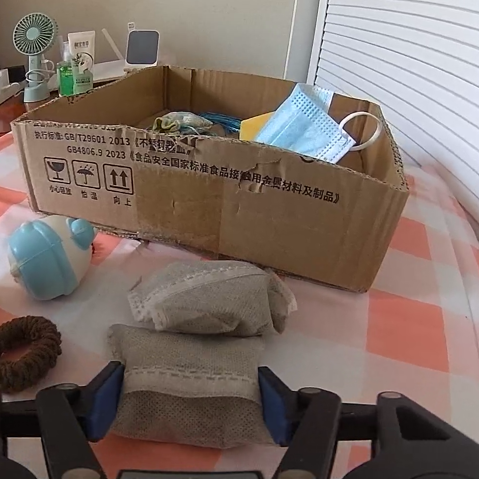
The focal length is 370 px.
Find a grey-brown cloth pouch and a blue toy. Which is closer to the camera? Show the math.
Grey-brown cloth pouch: pixel (192, 390), depth ≈ 13.4 cm
Blue toy: pixel (50, 250), depth ≈ 17.4 cm
Depths: 13.4 < 17.4
Closer: grey-brown cloth pouch
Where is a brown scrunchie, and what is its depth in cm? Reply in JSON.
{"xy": [1, 375], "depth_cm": 14.4}
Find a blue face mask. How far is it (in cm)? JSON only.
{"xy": [301, 126], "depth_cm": 20.7}
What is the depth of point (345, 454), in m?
0.138
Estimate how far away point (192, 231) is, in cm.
21.8
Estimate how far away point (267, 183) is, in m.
0.181
